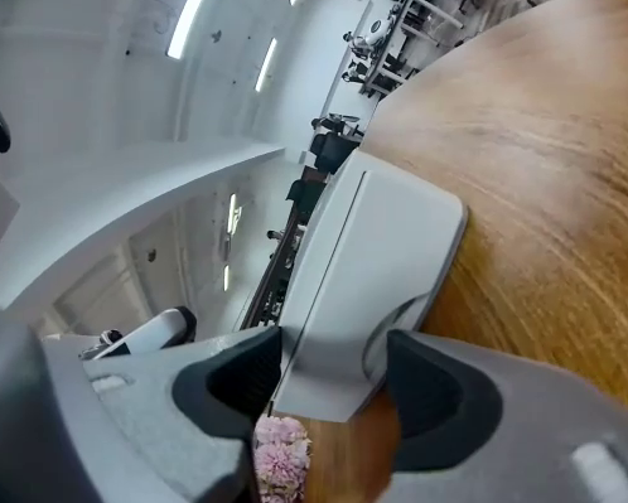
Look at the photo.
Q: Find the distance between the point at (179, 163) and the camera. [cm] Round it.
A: 228
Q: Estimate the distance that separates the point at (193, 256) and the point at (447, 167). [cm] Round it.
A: 570
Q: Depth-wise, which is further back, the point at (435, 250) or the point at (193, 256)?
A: point at (193, 256)
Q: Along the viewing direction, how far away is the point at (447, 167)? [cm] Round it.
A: 13
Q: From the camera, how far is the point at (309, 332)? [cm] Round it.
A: 10
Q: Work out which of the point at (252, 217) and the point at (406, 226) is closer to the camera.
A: point at (406, 226)
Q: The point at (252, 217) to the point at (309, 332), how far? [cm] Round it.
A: 626
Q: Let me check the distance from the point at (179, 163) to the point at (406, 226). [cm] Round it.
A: 321
